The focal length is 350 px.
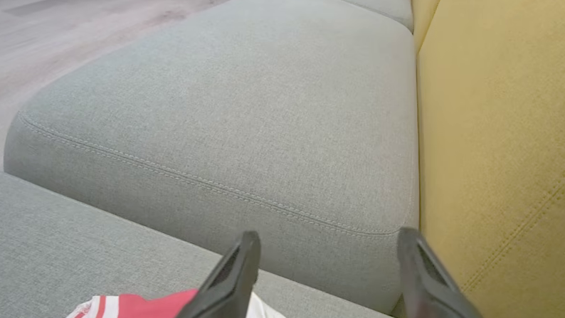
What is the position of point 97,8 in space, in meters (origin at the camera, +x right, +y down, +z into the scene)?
(-0.827, -0.670, 1.775)

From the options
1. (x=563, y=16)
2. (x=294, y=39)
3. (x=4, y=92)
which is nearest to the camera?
(x=563, y=16)

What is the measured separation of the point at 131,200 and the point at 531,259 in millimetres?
446

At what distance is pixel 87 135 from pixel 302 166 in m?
0.263

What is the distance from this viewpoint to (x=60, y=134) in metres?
0.459

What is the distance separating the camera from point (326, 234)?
412 millimetres

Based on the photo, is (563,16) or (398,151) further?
(398,151)

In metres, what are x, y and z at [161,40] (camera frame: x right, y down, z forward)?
(-0.211, -0.205, 0.683)

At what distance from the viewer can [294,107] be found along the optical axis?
547mm

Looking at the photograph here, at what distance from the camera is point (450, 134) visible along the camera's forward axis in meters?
0.534

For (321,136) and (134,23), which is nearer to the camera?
(321,136)

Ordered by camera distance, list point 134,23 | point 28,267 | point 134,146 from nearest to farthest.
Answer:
1. point 28,267
2. point 134,146
3. point 134,23

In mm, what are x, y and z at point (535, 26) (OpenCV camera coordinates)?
(290, -154, 392)

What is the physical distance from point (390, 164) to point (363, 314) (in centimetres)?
27.3

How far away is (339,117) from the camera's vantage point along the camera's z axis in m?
0.556

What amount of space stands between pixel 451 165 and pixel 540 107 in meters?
0.172

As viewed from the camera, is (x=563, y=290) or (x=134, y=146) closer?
(x=563, y=290)

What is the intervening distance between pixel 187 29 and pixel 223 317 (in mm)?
751

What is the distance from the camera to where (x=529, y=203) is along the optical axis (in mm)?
292

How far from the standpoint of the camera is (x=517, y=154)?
32.0 centimetres

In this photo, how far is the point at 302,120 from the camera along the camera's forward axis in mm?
523

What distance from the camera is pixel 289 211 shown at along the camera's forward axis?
16.40 inches

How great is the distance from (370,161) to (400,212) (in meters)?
0.088
